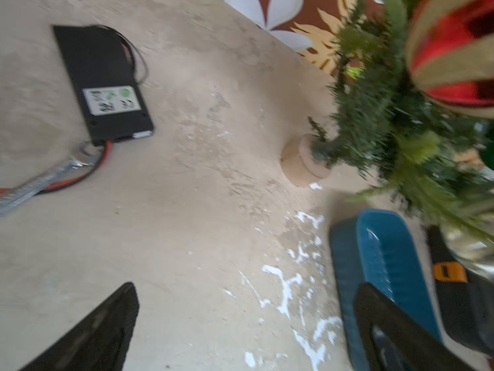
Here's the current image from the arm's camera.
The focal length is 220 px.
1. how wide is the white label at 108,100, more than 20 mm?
yes
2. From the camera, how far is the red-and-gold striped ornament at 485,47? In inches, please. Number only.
3.5
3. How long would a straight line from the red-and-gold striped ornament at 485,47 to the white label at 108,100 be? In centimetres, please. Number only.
30.6
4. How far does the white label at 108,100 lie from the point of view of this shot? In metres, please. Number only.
0.255
